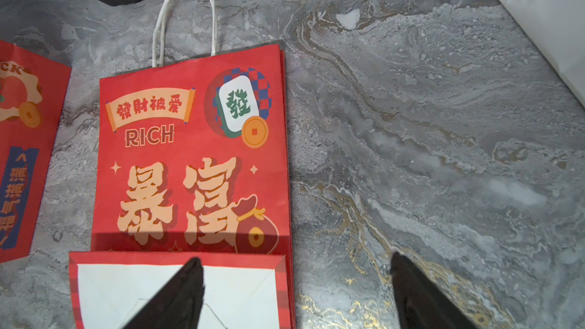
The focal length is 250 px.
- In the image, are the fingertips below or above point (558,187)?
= below
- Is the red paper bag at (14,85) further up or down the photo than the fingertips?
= up
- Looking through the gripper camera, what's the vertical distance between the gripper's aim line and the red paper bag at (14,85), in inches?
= up 0.5
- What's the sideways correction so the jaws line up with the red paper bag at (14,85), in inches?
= left 11.9
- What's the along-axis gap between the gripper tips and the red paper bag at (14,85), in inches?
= 7.3
